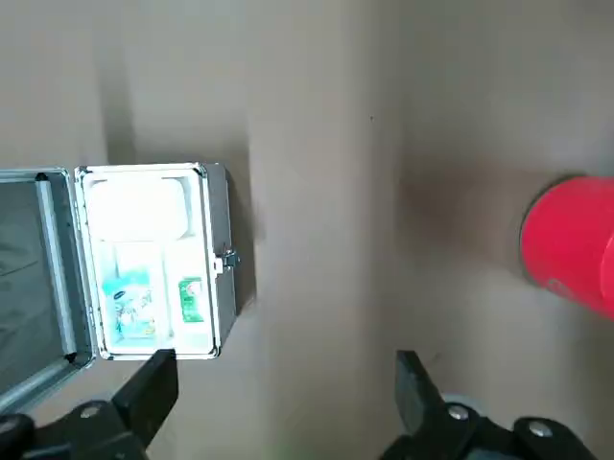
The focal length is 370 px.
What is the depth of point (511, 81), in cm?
53.0
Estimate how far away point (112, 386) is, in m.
0.621
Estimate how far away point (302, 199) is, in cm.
56.4
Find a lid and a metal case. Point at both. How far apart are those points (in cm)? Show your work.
Lid: at (45, 337), depth ≈ 44.1 cm
Metal case: at (69, 240), depth ≈ 45.5 cm
Gap in the image plane ≈ 11.9 cm
Depth gap = 45.5 − 44.1 = 1.4 cm
Total distance = √(gap in the image plane² + depth gap²) = √(11.9² + 1.4²) = 12.0 cm
